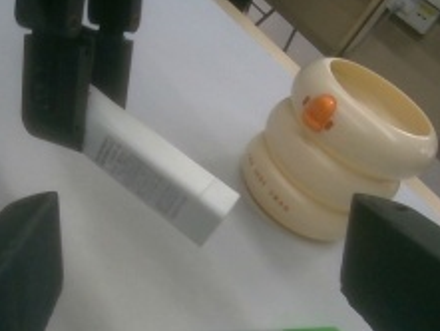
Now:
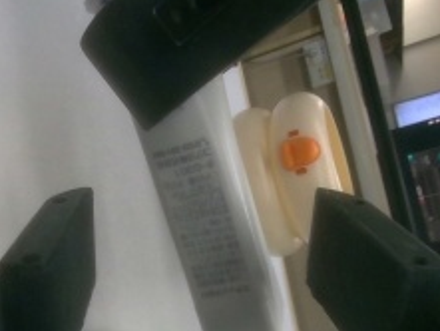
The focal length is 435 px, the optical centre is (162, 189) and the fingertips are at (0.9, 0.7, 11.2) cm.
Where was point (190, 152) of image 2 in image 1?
[106, 148]
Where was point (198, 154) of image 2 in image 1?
[110, 146]
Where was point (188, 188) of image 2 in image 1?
[121, 166]
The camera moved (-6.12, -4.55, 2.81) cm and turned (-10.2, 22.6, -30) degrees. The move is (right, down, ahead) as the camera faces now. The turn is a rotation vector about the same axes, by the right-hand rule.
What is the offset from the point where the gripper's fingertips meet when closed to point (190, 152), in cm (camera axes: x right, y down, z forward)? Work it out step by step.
In image 1: (106, 148)
Lens distortion: small
Without the rotation = (106, 148) rotated by (10.2, -22.6, 30) degrees = (-29, -17)
Parallax in x = -29 − 190 = -219 px
Pixels from centre = -29 − 162 = -191 px
Depth = (focal length × move right − pixels from centre × move ahead) / parallax = (435 × (-6.12) − (-191) × 2.81) / (-219) = (-2662.2 − (-536.71)) / (-219) = -2125.49 / (-219) = 9.7 cm
Right of the camera = (x − centre x) × depth / focal length = (190 − 162) × 9.7 / 435 = 0.6 cm
Down from the camera = (y − centre y) × depth / focal length = (152 − 189) × 9.7 / 435 = -0.8 cm
Offset = (right, down, depth) − fingertips = (0.6, -0.8, 9.7) − (0.9, 0.7, 11.2) = (-0.3, -1.5, -1.5) cm
Between the fingers? no
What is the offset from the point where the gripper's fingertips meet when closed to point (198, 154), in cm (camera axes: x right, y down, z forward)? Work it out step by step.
In image 1: (110, 146)
Lens distortion: small
Without the rotation = (110, 146) rotated by (10.2, -22.6, 30) degrees = (-23, -16)
Parallax in x = -23 − 198 = -221 px
Pixels from centre = -23 − 162 = -185 px
Depth = (focal length × move right − pixels from centre × move ahead) / parallax = (435 × (-6.12) − (-185) × 2.81) / (-221) = (-2662.2 − (-519.85)) / (-221) = -2142.35 / (-221) = 9.7 cm
Right of the camera = (x − centre x) × depth / focal length = (198 − 162) × 9.7 / 435 = 0.8 cm
Down from the camera = (y − centre y) × depth / focal length = (154 − 189) × 9.7 / 435 = -0.8 cm
Offset = (right, down, depth) − fingertips = (0.8, -0.8, 9.7) − (0.9, 0.7, 11.2) = (-0.1, -1.5, -1.5) cm
Between the fingers? no
